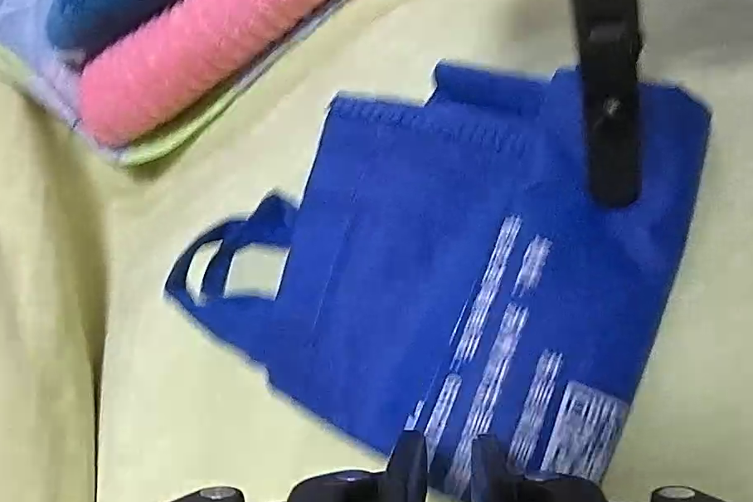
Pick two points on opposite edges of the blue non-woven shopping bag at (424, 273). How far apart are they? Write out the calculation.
True size ≈ 17.0 cm
Edge pixels: (362, 441), (498, 74)
Apparent size = √((498 - 362)² + (441 - 74)²) = 391 px
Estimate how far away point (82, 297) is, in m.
0.513
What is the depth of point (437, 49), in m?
0.377
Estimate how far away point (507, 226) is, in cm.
23.2
